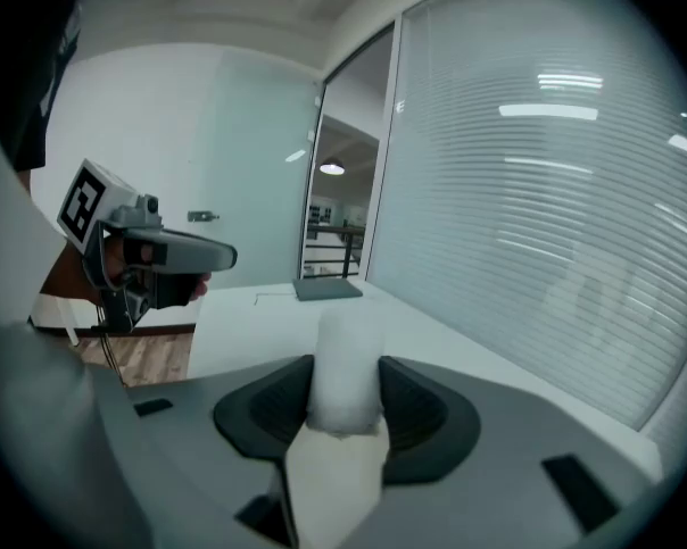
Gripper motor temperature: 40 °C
Could you estimate how far pixel (263,235) is from the camera, in centimeters? Digits only.
126.3
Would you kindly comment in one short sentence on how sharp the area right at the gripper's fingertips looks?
The area at the fingertips looks soft and blurry.
Could you figure out which of the cylinder located at (344,364) and pixel (410,227) is farther away?
pixel (410,227)
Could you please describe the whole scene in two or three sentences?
A gripper with dark fingers holds a whitish object over a white table in a room with glass panels and horizontal blinds. At the left, a person's hand holds another grey device with a black-and-white marker on it. Through a doorway, a hanging lamp and a dark railing can be seen.
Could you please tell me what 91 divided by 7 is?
It is 13.
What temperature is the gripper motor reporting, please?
40 °C
How much distance separates the camera from pixel (432,331), in centimeters? Digits only.
41.4
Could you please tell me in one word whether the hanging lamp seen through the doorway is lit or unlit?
Lit
